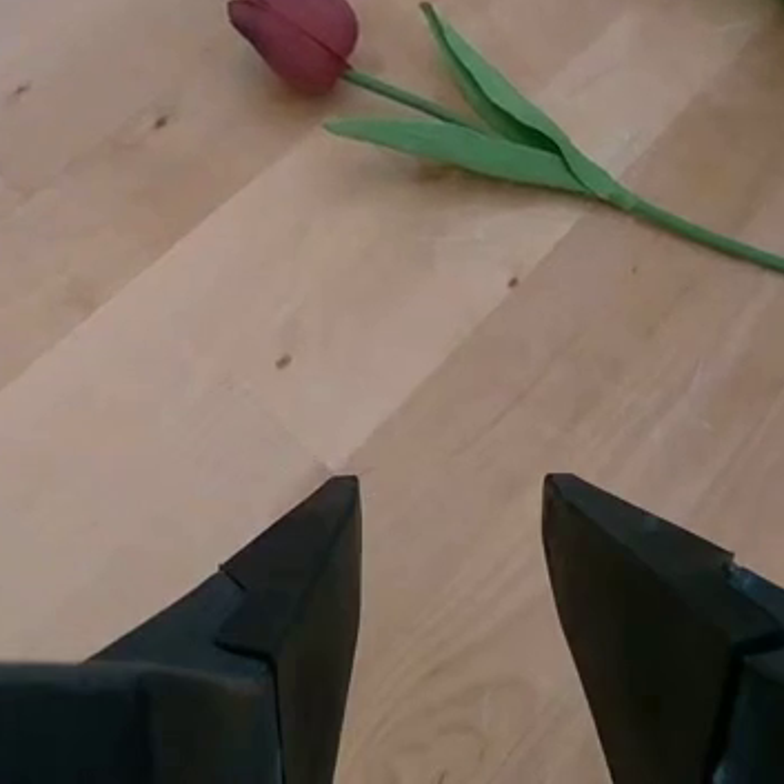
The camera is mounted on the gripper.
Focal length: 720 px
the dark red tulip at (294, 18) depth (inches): 10
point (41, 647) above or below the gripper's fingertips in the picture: below
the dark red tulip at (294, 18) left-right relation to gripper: left
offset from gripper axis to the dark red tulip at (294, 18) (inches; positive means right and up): -2, 4
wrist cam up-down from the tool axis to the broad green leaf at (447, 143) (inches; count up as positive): 2
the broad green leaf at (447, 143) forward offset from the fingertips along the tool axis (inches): 7
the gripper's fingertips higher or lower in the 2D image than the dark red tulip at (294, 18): lower
